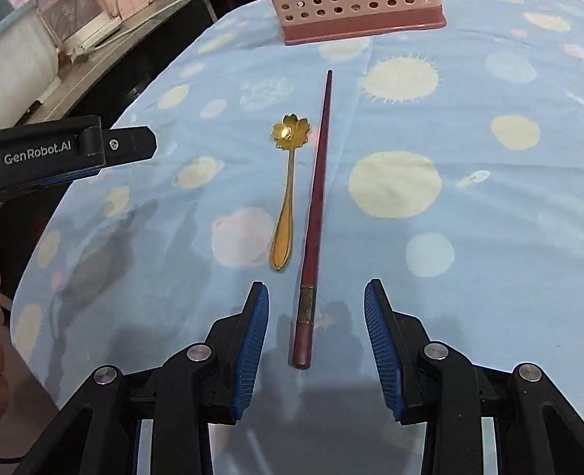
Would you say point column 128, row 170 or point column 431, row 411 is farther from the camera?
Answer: Point column 128, row 170.
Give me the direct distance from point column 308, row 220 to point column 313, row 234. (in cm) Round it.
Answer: 1 cm.
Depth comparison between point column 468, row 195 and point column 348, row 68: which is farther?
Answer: Point column 348, row 68.
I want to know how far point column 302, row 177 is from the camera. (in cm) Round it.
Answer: 20 cm.
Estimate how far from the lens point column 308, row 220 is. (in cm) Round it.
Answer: 18 cm.
